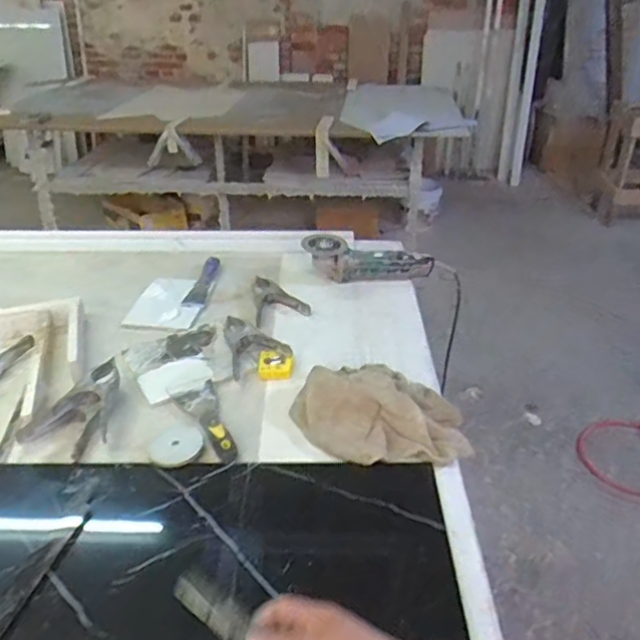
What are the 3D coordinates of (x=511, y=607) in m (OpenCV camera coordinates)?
(0.525, 0.790, 1.649)

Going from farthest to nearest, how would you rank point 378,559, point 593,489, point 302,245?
1. point 593,489
2. point 302,245
3. point 378,559

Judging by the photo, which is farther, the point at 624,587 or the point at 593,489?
the point at 593,489

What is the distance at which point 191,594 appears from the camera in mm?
514

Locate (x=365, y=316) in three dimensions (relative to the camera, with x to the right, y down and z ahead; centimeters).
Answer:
(9.3, -0.7, 122.3)

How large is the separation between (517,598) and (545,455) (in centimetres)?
61.4

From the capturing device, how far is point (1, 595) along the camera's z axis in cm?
68.7

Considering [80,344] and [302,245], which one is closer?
[80,344]

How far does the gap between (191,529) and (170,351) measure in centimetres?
40.5

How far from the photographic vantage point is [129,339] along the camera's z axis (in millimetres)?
1141

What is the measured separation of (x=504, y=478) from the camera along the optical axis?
1.997 m

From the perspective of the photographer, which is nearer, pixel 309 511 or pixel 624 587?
pixel 309 511

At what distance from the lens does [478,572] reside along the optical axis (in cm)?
71.0

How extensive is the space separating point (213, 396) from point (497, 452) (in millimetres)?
1411

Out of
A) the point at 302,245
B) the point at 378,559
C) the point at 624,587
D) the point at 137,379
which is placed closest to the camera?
the point at 378,559

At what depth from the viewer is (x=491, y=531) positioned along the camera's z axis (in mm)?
1826

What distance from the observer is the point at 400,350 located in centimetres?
117.0

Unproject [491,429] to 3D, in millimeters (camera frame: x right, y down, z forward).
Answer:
(630, 404, 2209)

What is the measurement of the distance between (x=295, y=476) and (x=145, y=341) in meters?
0.457

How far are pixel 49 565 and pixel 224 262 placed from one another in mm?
824

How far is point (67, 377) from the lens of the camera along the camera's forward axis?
3.373ft

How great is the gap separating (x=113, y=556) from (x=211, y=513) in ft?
0.413

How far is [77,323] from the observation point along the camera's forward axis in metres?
1.114
